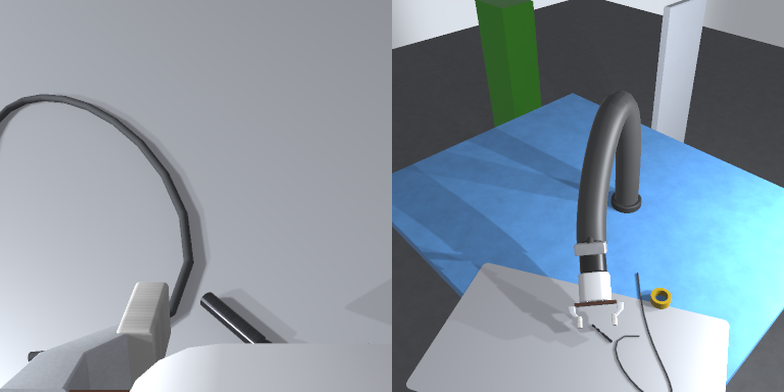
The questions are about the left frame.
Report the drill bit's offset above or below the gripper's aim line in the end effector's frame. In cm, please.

down: 1.7 cm

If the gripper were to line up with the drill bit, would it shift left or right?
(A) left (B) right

(A)

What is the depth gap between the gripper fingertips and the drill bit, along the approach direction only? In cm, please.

2.1 cm

